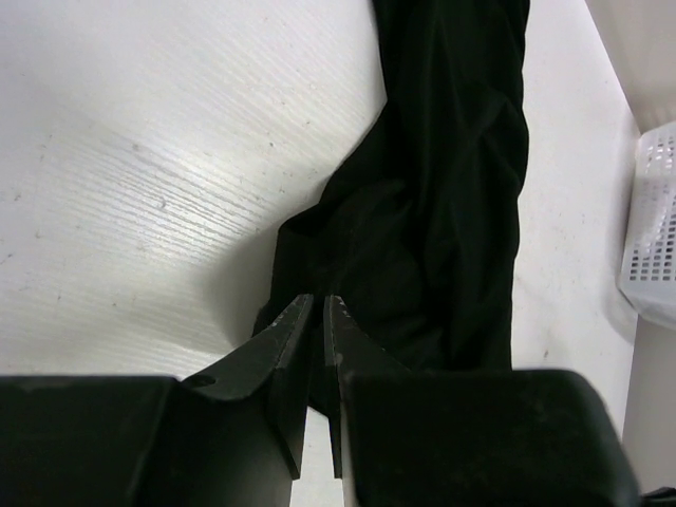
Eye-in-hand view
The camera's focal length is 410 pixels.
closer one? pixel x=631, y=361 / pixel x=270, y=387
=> pixel x=270, y=387
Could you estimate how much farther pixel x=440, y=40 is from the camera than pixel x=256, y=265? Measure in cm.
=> 6.7
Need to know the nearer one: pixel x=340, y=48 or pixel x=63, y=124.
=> pixel x=63, y=124
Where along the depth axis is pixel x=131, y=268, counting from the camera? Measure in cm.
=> 17.1
